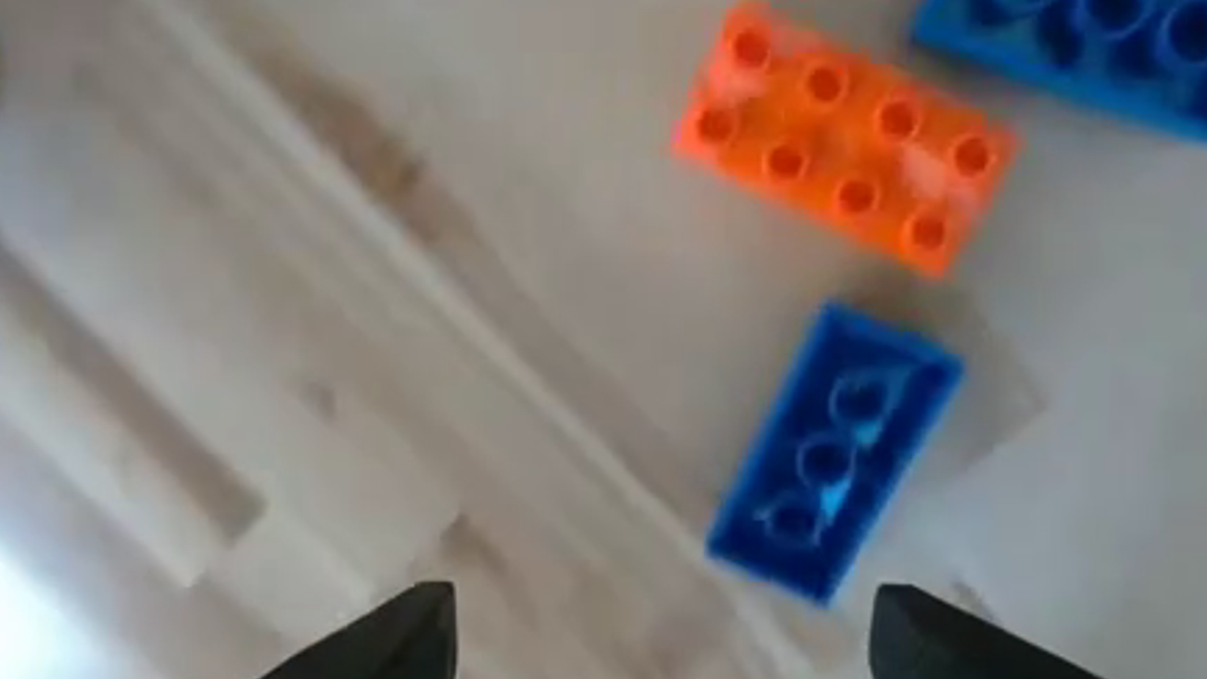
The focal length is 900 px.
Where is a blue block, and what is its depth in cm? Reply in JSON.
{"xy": [874, 379], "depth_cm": 19.6}
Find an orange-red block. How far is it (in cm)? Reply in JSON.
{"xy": [810, 121], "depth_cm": 18.1}
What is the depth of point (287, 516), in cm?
26.1
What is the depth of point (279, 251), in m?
0.237
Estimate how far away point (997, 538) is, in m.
0.226
